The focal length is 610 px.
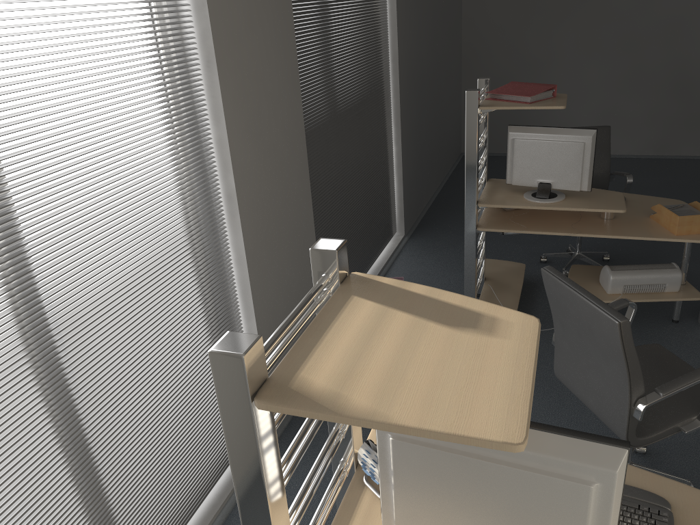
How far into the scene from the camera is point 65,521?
1938 millimetres

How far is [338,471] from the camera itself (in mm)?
1686

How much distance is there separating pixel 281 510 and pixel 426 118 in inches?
208

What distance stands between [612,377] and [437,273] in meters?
2.68

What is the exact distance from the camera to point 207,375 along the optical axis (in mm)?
2675

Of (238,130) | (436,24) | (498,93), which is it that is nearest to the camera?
(238,130)

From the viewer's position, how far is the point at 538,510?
1225mm

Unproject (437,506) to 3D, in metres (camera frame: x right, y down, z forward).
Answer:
(0.19, 0.54, 1.33)

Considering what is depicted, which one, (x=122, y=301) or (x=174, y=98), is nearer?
(x=122, y=301)

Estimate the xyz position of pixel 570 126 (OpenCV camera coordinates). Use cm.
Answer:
(278, -172, 765)

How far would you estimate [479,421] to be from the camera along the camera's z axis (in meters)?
0.98

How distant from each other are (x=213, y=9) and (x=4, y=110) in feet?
3.46

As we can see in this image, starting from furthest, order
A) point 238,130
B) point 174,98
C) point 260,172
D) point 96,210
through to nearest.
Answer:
point 260,172 → point 238,130 → point 174,98 → point 96,210

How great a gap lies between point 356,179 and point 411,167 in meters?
1.39

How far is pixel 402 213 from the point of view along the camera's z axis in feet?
18.1

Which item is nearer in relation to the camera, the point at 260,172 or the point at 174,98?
the point at 174,98

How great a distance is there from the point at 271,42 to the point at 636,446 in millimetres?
2346

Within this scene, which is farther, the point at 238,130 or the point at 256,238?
the point at 256,238

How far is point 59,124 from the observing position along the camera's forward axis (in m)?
1.80

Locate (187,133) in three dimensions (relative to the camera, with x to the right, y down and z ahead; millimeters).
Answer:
(-640, -508, 2391)

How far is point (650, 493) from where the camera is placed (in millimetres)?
1750

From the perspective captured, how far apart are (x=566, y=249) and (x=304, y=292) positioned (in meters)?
2.70

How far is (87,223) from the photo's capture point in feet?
6.38
